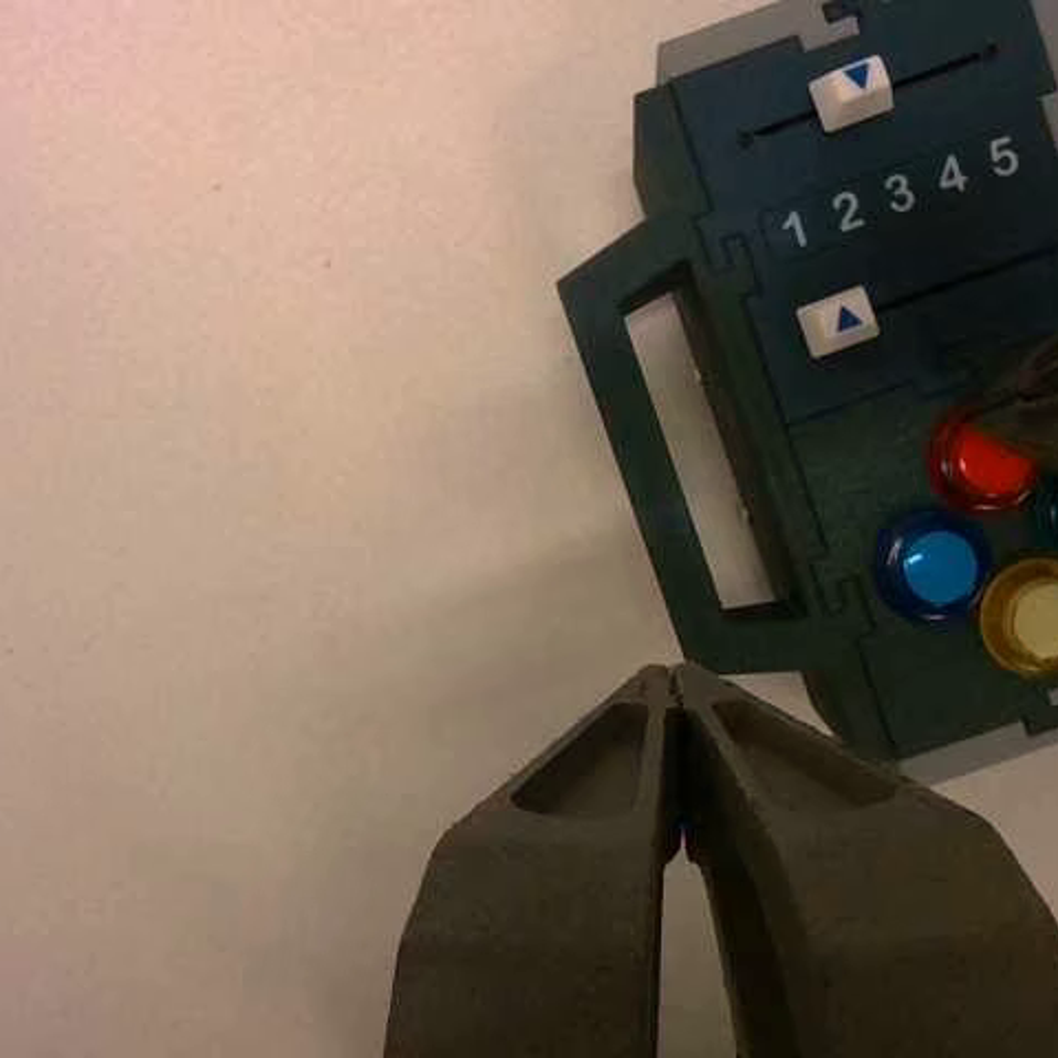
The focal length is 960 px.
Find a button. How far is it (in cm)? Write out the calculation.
Location: (986, 470)
Opposite edges: (931, 447), (1027, 498)
Span in pixels = √((1027 - 931)² + (498 - 447)²) = 109 px
Actual span ≈ 2.9 cm
Depth = focal length · actual span / span in pixels = 960 · 2.9 / 109 = 25.5 cm
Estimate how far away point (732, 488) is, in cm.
33.1
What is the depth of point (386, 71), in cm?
34.0
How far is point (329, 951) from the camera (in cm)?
36.3
